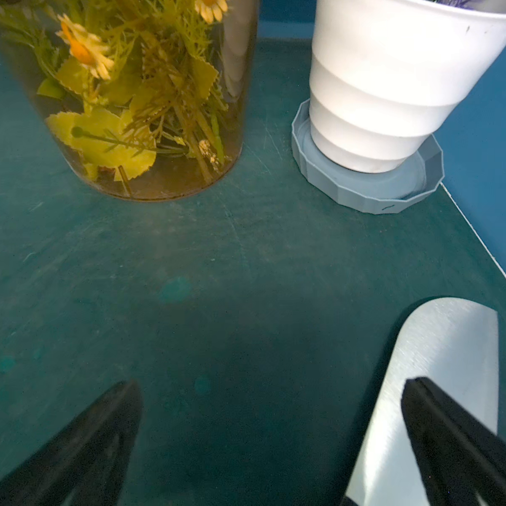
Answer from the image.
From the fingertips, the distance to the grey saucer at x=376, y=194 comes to 200 mm.
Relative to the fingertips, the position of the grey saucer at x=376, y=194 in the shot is higher.
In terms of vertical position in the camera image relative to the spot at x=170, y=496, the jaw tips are further up.
